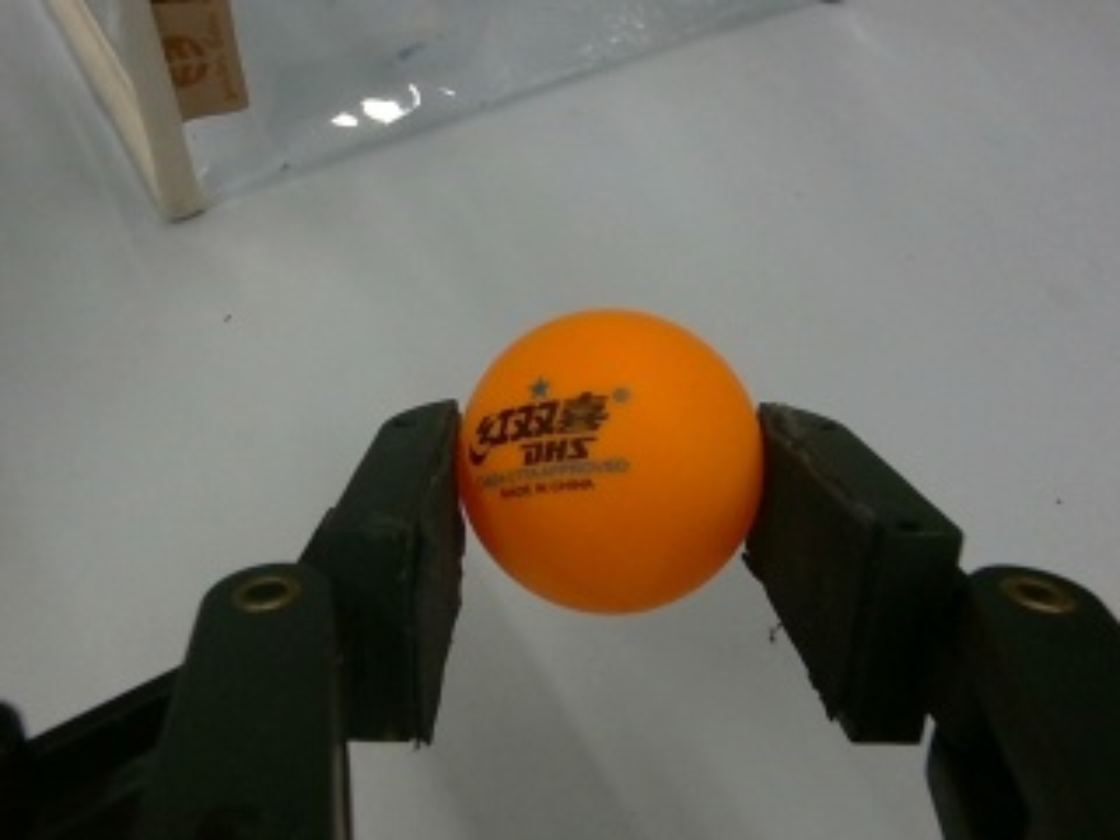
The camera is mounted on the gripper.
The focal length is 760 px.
The orange ball at (x=610, y=446) sits 0.069 metres from the camera.
The width across the orange ball at (x=610, y=446) works out to 0.031 metres.
